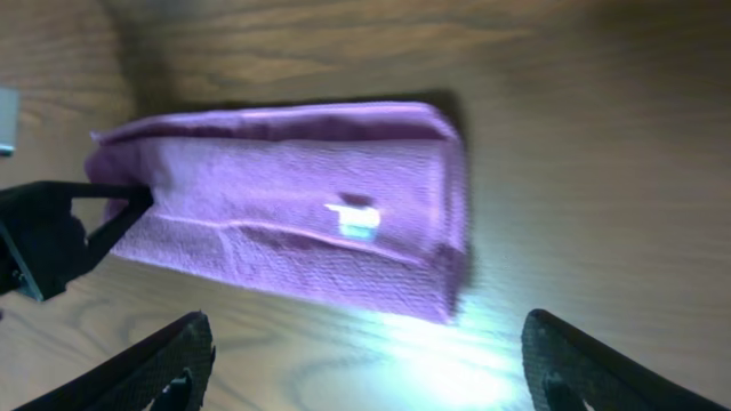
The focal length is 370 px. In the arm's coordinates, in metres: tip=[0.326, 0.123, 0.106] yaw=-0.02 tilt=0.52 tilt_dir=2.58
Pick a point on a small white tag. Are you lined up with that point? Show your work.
Small white tag: at (359, 218)
Where the gripper would land: (457, 238)
Error right in the image ≈ -0.056 m
Error up in the image ≈ 0.005 m
Image right, in the arm's axes = (cos(yaw), sin(yaw)) = (cos(-0.02), sin(-0.02)) = (1.000, -0.020)
Image up, in the arm's axes = (-sin(yaw), cos(yaw)) = (0.020, 1.000)
Move = error right * image right + error up * image up = -0.056 * (1.000, -0.020) + 0.005 * (0.020, 1.000) = (-0.056, 0.006) m
New position = tip + move = (0.326, 0.123) + (-0.056, 0.006) = (0.270, 0.129) m
Distance to move = sqrt((-0.056)^2 + 0.006^2) = 0.056 m
Lined up (within 0.02 m)? 0.056 >= 0.02, so no
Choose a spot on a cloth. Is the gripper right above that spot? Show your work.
Cloth: at (308, 210)
Where the gripper would land: (457, 238)
Error right in the image ≈ -0.091 m
Error up in the image ≈ 0.006 m
Image right, in the arm's axes = (cos(yaw), sin(yaw)) = (cos(-0.02), sin(-0.02)) = (1.000, -0.020)
Image up, in the arm's axes = (-sin(yaw), cos(yaw)) = (0.020, 1.000)
Move = error right * image right + error up * image up = -0.091 * (1.000, -0.020) + 0.006 * (0.020, 1.000) = (-0.091, 0.008) m
New position = tip + move = (0.326, 0.123) + (-0.091, 0.008) = (0.235, 0.131) m
Distance to move = sqrt((-0.091)^2 + 0.008^2) = 0.091 m
Lined up (within 0.02 m)? 0.091 >= 0.02, so no
